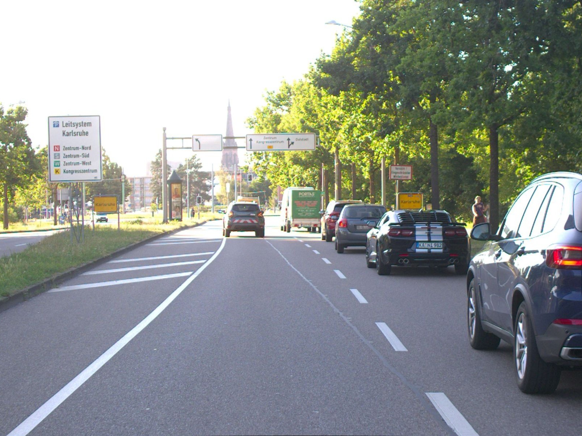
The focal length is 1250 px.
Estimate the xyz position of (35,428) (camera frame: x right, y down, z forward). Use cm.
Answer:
(-169, 139, 825)

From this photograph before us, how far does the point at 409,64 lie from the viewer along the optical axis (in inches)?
1685

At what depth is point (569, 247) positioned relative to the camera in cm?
892

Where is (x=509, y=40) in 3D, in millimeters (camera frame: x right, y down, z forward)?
(5585, -4506, 31879)

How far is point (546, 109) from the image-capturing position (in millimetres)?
33270

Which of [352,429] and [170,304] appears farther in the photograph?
[170,304]

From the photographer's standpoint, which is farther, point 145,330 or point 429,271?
point 429,271

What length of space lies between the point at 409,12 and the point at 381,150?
22113mm

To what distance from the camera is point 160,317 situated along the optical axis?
16.0m

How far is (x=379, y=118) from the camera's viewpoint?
53.3 m

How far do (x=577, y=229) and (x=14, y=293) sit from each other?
10.4 metres

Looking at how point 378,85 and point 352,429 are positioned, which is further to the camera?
point 378,85

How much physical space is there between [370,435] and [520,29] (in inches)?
803

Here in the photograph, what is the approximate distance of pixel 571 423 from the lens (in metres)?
8.61

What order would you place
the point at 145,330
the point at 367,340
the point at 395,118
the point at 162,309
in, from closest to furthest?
1. the point at 367,340
2. the point at 145,330
3. the point at 162,309
4. the point at 395,118

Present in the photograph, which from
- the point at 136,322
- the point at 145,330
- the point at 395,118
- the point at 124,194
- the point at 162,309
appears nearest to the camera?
the point at 145,330

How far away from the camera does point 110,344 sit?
13.1 metres

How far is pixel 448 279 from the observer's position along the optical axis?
23.9m

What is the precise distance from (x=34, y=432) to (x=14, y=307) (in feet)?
29.3

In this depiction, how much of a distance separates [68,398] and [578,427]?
381 cm

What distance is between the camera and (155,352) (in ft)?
40.9

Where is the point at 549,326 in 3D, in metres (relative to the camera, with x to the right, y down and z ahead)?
(1.89, 0.78, 9.11)

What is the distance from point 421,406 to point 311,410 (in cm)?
81
